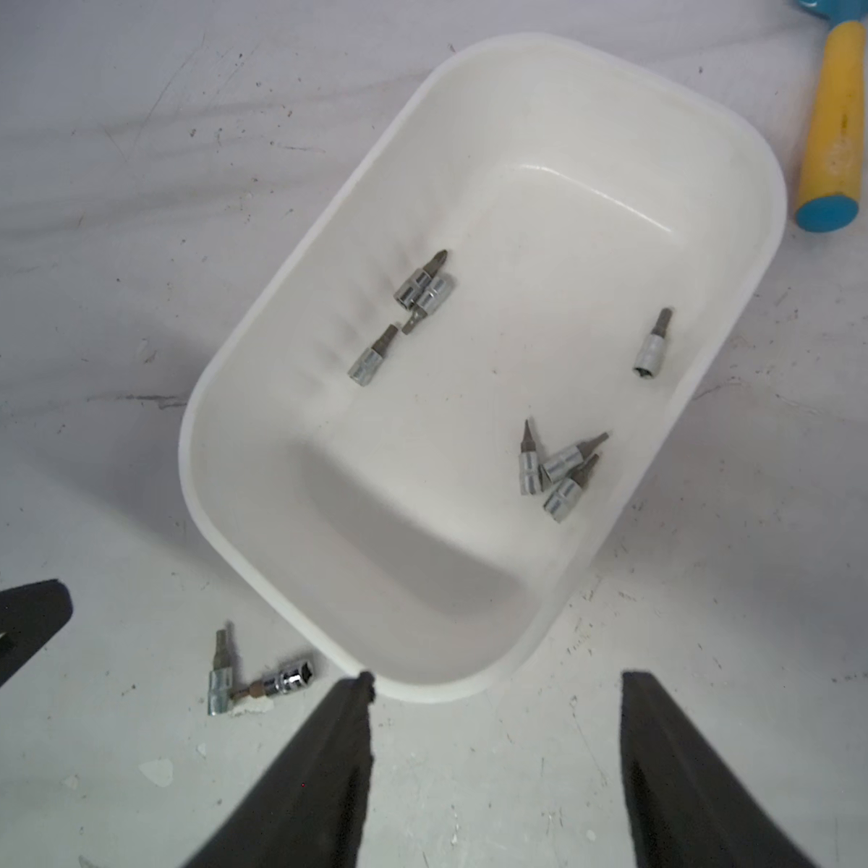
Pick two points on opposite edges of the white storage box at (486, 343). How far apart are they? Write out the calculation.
Real span ≈ 24.6 cm
Edges: (290, 620), (671, 84)
Apparent span = √((671 - 290)² + (620 - 84)²) = 658 px
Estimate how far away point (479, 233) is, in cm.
26.9
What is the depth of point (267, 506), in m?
0.22
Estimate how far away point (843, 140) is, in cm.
22.8
